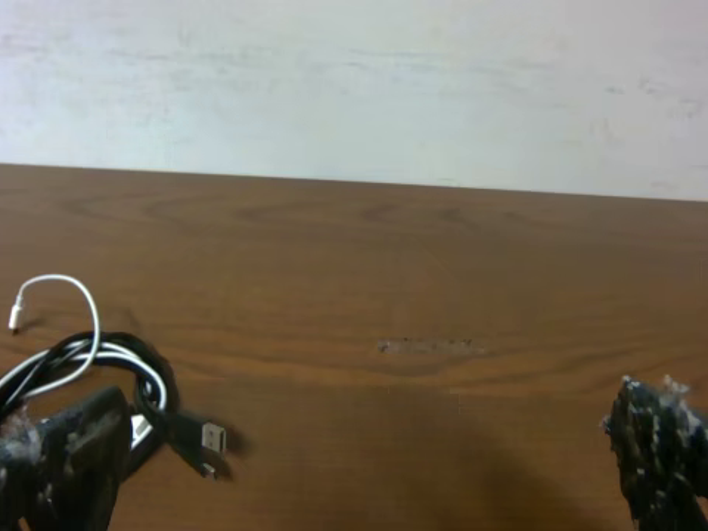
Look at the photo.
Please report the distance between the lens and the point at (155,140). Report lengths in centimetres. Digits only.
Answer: 58.7
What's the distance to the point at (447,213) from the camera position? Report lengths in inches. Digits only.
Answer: 21.3
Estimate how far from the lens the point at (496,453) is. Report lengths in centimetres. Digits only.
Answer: 27.9
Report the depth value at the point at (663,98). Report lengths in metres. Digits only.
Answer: 0.541
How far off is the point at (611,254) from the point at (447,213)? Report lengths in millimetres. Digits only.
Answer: 174
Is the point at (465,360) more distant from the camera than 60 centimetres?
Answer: no
